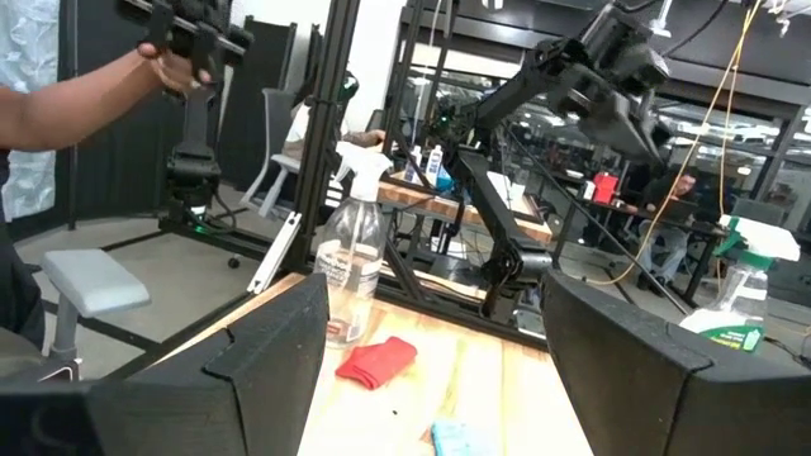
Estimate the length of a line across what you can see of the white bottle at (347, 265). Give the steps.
Real size ≈ 25.2 cm
Edges: (332, 346), (370, 152)
Apparent size = √((370 − 332)² + (346 − 152)²) = 198 px
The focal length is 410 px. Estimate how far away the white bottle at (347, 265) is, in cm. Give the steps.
Distance from the camera = focal length × real size ÷ apparent size = 410 × 25.2 ÷ 198 = 52.2 cm
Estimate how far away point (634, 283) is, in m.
4.130
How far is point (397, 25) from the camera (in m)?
3.258
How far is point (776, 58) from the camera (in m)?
3.751
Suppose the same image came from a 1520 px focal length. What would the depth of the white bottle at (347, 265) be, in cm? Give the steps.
Distance from the camera = focal length × real size ÷ apparent size = 1520 × 25.2 ÷ 198 = 193.5 cm
